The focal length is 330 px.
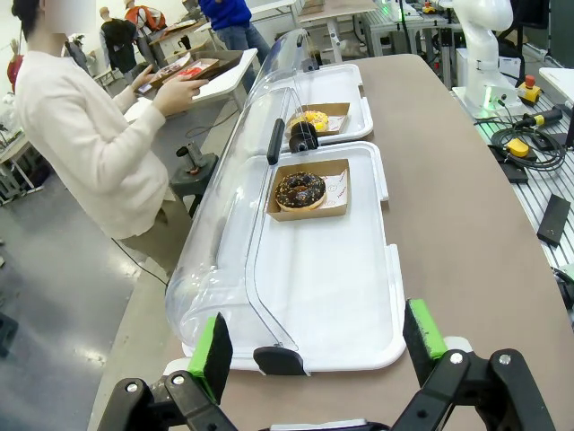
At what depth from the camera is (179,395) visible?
8.8cm

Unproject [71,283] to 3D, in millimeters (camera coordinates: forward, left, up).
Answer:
(1988, 1566, -460)

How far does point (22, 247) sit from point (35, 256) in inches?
17.16

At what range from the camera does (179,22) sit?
373.3 centimetres

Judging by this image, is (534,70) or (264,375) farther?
(534,70)

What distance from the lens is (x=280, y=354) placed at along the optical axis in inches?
13.44

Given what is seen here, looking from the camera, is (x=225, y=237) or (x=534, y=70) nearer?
(x=225, y=237)

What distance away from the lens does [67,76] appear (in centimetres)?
54.2

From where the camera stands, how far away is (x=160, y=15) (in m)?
3.650

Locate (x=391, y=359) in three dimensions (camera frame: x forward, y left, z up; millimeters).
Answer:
(340, -122, -161)

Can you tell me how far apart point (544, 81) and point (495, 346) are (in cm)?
335.2

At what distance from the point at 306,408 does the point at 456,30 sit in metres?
2.742

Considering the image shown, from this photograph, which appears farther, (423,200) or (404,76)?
(404,76)

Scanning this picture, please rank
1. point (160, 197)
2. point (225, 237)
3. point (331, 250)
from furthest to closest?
1. point (160, 197)
2. point (331, 250)
3. point (225, 237)

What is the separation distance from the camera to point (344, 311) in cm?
42.6

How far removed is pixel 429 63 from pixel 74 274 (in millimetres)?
3452

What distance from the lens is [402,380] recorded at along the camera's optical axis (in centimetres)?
34.4

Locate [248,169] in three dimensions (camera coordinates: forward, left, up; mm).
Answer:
(378, 44, 60)

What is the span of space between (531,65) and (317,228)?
12.059 ft

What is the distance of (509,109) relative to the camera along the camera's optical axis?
849mm

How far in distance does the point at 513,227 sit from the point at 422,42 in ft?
9.554

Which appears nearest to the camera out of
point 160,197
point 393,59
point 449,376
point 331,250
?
point 449,376

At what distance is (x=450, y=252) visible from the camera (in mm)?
446
